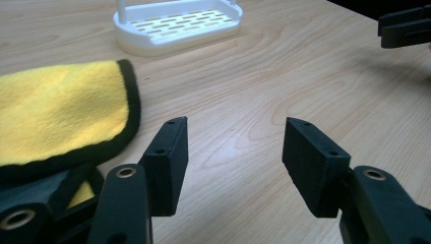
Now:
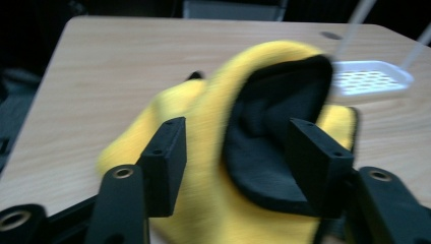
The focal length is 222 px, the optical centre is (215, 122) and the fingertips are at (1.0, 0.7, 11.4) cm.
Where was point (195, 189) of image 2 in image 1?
out of view
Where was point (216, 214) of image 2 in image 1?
out of view
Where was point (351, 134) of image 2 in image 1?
[124, 99]
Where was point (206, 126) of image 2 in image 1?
out of view
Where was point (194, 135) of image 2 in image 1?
out of view
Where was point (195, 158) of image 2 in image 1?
out of view
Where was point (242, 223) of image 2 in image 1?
out of view
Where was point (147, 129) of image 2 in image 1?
out of view
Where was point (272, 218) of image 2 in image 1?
out of view
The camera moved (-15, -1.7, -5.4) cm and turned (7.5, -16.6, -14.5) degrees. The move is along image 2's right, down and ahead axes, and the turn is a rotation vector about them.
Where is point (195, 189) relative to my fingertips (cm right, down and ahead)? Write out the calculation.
Match in image 1: out of view, so can't triangulate
Depth by eye ≈ 12.9 cm
Right of the camera = (x − centre x) × depth / focal length = (195 − 215) × 12.9 / 222 = -1.2 cm
Down from the camera = (y − centre y) × depth / focal length = (189 − 122) × 12.9 / 222 = 3.9 cm
From the fingertips = (right, down, depth) − fingertips = (-1.2, 3.9, 12.9) − (1.0, 0.7, 11.4) = (-2.2, 3.2, 1.5) cm
Would the fingertips close on that exact spot? no
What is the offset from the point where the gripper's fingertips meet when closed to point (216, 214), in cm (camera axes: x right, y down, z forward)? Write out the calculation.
Match in image 1: out of view, so can't triangulate
Depth by eye ≈ 14.1 cm
Right of the camera = (x − centre x) × depth / focal length = (216 − 215) × 14.1 / 222 = 0.1 cm
Down from the camera = (y − centre y) × depth / focal length = (214 − 122) × 14.1 / 222 = 5.8 cm
From the fingertips = (right, down, depth) − fingertips = (0.1, 5.8, 14.1) − (1.0, 0.7, 11.4) = (-0.9, 5.1, 2.7) cm
Would the fingertips close on that exact spot? no
